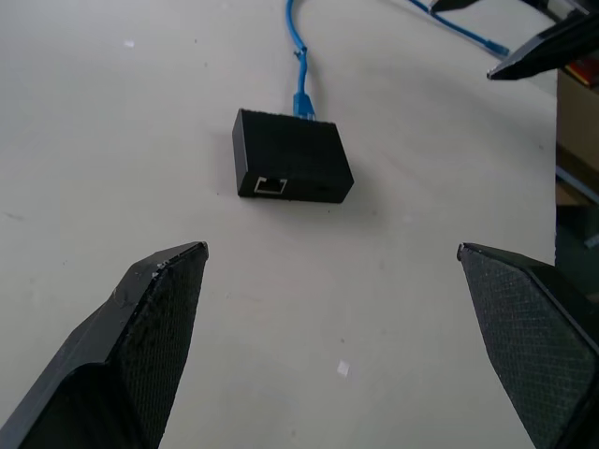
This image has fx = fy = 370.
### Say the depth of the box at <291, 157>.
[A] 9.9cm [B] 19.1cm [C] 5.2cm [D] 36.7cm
B

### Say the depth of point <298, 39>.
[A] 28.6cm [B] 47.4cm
A

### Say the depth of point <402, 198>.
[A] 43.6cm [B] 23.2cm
B

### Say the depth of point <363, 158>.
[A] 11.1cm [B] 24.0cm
B

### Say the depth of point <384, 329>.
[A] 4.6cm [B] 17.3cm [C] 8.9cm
B

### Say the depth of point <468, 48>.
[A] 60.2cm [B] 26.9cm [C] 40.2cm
C

